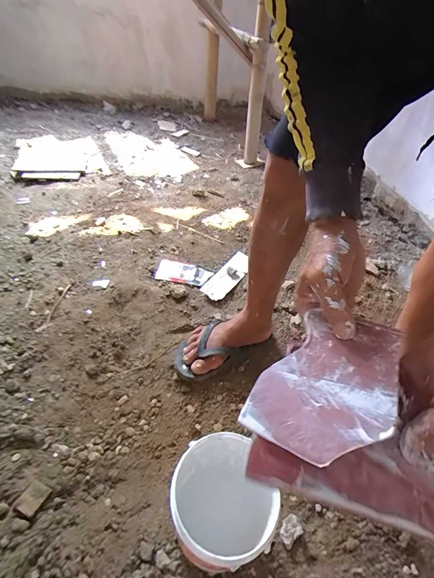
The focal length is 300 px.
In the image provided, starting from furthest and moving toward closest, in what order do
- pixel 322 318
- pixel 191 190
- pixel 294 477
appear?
pixel 191 190, pixel 322 318, pixel 294 477

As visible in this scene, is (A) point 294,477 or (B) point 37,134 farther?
(B) point 37,134

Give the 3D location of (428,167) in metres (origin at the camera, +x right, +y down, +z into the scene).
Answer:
(0.764, -0.439, 1.048)

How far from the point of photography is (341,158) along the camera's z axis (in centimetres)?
32.6

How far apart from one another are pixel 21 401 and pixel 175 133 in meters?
1.658

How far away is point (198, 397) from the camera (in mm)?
681

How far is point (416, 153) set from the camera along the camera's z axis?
1069mm

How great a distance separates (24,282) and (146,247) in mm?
374

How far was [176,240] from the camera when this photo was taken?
42.71 inches

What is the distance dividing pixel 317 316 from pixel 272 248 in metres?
0.282

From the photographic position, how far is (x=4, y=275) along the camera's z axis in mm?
903

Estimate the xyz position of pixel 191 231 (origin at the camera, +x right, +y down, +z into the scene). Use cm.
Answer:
(-9.4, -21.8, 112.7)

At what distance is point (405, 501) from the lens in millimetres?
252

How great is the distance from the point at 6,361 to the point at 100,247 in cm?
46.0

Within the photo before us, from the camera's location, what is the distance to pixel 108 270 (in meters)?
0.945

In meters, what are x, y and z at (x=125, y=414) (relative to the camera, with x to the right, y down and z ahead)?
(-0.193, 0.264, 0.655)

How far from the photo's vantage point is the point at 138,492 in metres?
0.569

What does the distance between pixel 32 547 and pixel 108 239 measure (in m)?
0.820

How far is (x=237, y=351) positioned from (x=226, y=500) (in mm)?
307

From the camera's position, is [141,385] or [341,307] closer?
[341,307]

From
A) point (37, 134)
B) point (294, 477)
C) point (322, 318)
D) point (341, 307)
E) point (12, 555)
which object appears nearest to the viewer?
point (294, 477)

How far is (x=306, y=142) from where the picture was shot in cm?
33.2

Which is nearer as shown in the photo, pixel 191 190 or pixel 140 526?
pixel 140 526
